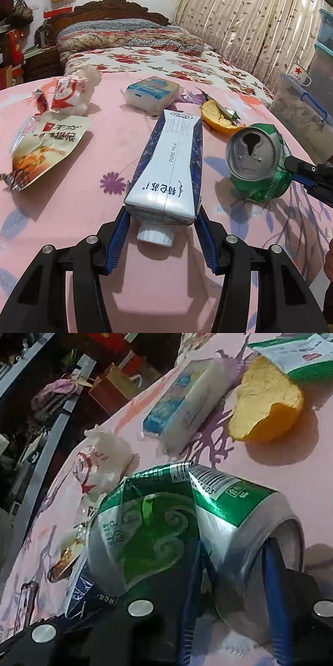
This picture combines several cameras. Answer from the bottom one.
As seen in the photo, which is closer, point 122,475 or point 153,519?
point 153,519

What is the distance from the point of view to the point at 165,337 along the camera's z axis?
179.3 centimetres

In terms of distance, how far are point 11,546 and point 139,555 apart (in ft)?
3.45

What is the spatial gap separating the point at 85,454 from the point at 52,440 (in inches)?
45.44

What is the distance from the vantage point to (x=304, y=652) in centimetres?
6.2

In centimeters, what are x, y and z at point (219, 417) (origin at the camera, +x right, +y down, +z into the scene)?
(5.1, -8.0, 29.8)

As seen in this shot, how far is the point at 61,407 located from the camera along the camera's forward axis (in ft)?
5.22

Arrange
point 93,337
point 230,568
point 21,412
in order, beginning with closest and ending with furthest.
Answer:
1. point 230,568
2. point 21,412
3. point 93,337

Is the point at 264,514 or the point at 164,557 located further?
the point at 164,557

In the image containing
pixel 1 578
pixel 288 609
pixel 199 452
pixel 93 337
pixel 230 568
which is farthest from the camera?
pixel 93 337

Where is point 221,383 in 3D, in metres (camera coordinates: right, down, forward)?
(0.053, -0.117, 0.304)

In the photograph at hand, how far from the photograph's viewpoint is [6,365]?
59.29 inches

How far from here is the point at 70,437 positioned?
1605 mm

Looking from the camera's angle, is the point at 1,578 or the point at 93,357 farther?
the point at 93,357

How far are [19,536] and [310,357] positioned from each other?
110.9cm

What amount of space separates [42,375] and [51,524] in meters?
1.49

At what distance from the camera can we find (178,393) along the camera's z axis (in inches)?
12.46

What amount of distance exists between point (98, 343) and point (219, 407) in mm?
1897

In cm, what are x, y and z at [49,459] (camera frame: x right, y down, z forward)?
(-53.4, -16.8, 136.0)

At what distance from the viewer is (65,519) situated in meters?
0.54

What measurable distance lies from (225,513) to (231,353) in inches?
12.77

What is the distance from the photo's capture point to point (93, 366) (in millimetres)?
1918

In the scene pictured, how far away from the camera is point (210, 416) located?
0.31m
